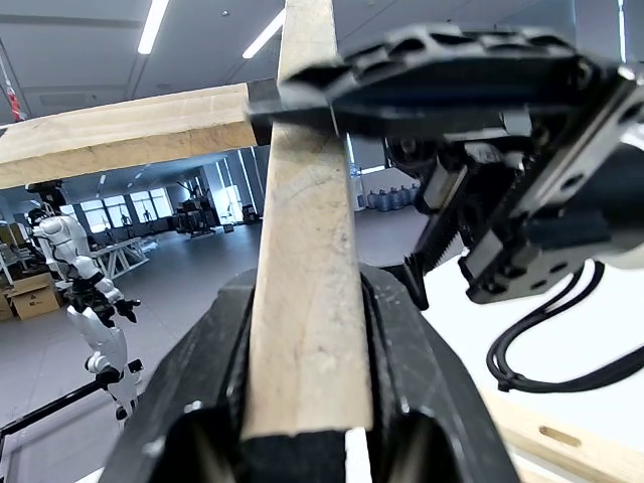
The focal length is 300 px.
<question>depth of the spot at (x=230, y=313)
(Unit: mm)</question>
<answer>Roughly 65 millimetres.</answer>
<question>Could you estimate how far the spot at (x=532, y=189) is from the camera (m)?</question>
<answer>0.109 metres, roughly.</answer>
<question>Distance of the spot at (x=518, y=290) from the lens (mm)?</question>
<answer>Roughly 125 millimetres from the viewpoint.</answer>
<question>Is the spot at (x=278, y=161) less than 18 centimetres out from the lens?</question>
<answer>Yes.</answer>
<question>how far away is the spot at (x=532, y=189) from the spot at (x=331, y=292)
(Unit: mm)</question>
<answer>They're about 91 millimetres apart.</answer>
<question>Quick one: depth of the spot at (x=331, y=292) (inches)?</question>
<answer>It's about 2.6 inches away.</answer>
